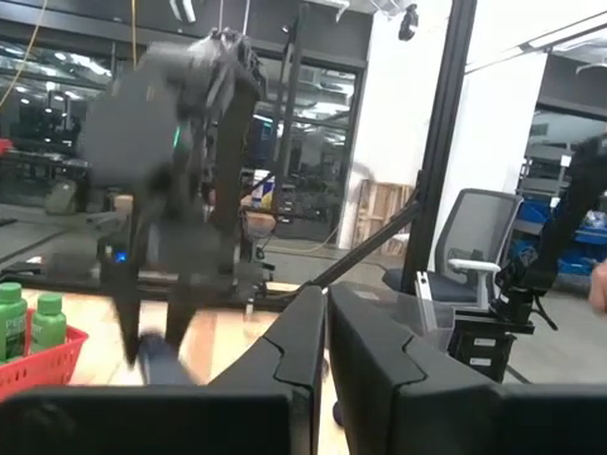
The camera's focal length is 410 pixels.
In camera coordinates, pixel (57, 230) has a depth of 3.8 m.
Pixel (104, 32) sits 3.6 m from the camera.
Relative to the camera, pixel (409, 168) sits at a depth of 4.1 m.
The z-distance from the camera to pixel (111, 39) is 3.6 m.
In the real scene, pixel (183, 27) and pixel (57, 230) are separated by 2.2 m, point to point.
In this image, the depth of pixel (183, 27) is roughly 3.7 m.
